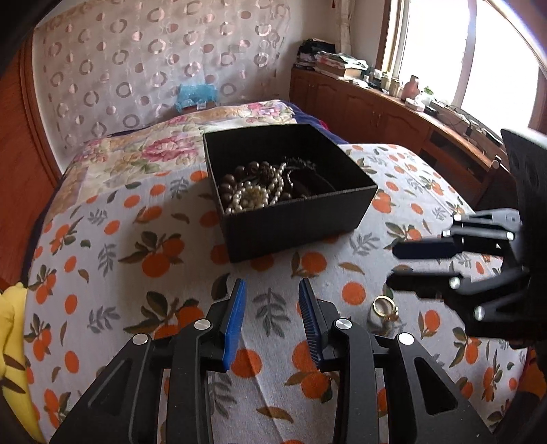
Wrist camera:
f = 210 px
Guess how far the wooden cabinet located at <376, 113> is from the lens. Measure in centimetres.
114.8 cm, roughly.

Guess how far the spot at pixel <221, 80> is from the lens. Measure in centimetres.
150.3 cm, roughly.

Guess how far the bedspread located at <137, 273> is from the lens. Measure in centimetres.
15.1 cm, roughly.

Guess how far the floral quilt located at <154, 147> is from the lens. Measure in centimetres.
84.7 cm, roughly.

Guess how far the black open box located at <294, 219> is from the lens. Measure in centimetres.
14.8 cm, roughly.

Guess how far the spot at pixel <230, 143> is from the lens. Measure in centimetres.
20.8 cm, roughly.

